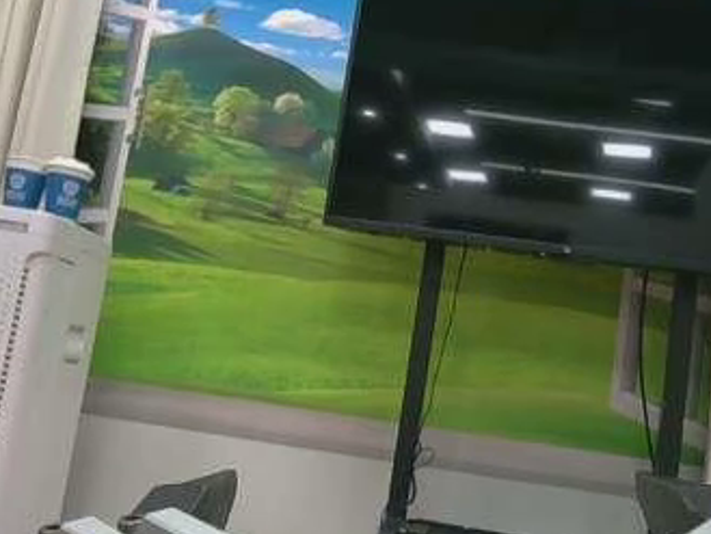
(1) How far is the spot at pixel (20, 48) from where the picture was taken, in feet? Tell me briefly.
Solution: The camera is 6.4 feet from the spot at pixel (20, 48).
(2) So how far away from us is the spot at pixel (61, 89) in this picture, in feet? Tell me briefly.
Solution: I'd estimate 6.4 feet.
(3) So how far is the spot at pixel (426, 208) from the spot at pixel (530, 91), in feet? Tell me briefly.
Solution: About 1.0 feet, straight-line.
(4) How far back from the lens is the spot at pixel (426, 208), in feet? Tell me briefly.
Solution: Estimated at 5.4 feet.
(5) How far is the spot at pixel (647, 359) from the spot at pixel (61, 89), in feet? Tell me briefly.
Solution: I'd say 4.7 feet.
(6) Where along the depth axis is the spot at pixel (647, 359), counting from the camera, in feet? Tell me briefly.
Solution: Close to 5.9 feet.
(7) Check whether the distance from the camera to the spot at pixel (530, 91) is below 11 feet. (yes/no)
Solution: Yes
